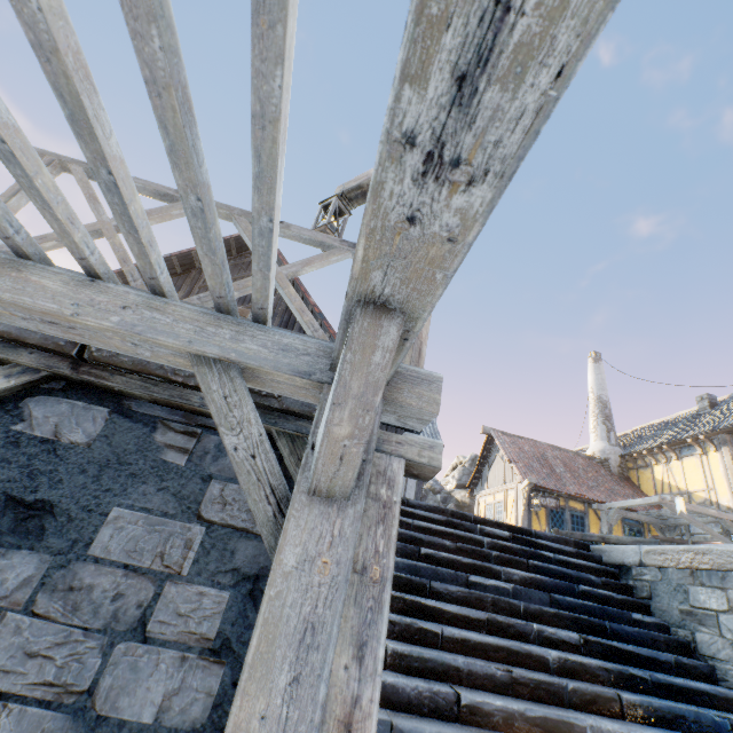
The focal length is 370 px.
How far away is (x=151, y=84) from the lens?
79 cm

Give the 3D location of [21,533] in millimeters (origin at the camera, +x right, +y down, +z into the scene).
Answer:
(-1639, 791, 1739)

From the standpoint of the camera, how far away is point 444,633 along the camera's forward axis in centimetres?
362

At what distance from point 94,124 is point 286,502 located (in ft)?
4.04

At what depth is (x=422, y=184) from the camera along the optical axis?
0.73 metres

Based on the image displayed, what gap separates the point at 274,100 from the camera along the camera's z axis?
768mm

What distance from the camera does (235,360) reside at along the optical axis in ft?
4.87

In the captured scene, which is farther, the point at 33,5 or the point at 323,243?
the point at 323,243

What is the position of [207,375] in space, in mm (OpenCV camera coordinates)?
(-639, 35, 1476)

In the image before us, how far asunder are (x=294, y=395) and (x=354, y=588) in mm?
998

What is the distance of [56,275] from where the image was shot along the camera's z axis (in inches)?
59.1

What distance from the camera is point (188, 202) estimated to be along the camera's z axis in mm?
1060

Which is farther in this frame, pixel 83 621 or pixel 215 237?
pixel 83 621

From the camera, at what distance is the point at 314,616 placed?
45.4 inches

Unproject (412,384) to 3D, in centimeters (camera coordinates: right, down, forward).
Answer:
(20, 8, 159)

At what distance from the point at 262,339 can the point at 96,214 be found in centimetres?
208

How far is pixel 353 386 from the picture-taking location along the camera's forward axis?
1170 millimetres

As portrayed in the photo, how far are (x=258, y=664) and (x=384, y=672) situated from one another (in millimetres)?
2704

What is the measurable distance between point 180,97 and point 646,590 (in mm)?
7244

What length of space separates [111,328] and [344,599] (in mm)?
1331

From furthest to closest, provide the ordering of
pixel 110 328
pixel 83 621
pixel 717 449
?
1. pixel 717 449
2. pixel 83 621
3. pixel 110 328

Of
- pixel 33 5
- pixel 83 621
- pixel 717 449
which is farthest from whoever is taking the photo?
pixel 717 449

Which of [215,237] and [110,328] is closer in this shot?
[215,237]
